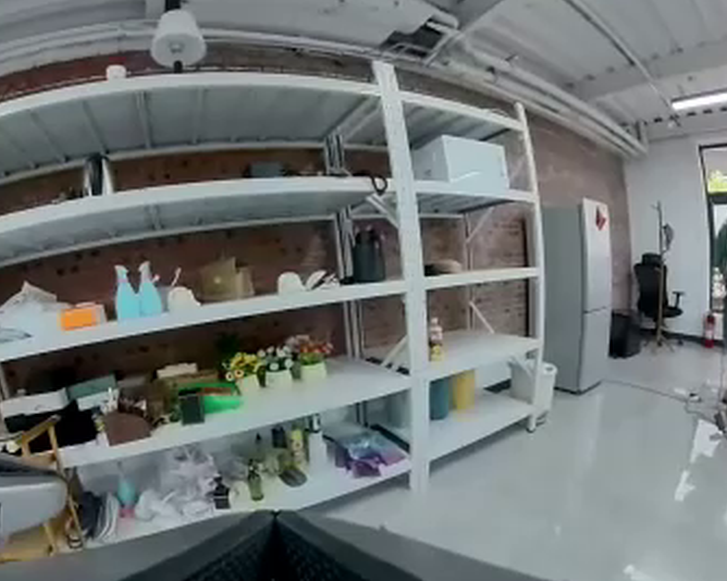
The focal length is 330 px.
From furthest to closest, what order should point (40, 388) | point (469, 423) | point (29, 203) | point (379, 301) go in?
point (379, 301) > point (469, 423) > point (29, 203) > point (40, 388)

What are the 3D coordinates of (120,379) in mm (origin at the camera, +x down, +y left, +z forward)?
(343, 1027, 1117)

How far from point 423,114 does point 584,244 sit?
1.60m

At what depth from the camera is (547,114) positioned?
309.2 cm

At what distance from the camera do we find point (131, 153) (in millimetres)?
1338

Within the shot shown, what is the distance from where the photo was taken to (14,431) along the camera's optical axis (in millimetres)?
814

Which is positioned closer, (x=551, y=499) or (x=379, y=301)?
(x=551, y=499)

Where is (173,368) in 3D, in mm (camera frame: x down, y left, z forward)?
(334, 865, 1303)

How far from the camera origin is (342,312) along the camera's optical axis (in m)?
1.92

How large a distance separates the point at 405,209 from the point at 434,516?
4.232 feet

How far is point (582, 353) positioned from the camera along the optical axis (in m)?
2.43

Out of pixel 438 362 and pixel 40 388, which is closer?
pixel 40 388

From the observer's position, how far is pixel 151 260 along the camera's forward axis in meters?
1.42

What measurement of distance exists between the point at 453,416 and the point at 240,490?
126.9 cm

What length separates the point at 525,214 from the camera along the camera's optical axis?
2886 millimetres

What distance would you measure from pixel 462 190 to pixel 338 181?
2.107 feet

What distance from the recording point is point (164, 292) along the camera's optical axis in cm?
107.2

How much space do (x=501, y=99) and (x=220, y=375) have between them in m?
3.11

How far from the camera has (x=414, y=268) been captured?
4.549 ft

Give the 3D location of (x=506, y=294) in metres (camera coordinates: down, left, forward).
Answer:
(0.007, -1.180, 2.761)

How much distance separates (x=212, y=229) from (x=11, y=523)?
160.4 centimetres

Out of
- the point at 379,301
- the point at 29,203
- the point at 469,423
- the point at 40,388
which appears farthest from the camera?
the point at 379,301

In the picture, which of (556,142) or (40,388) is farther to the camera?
(556,142)
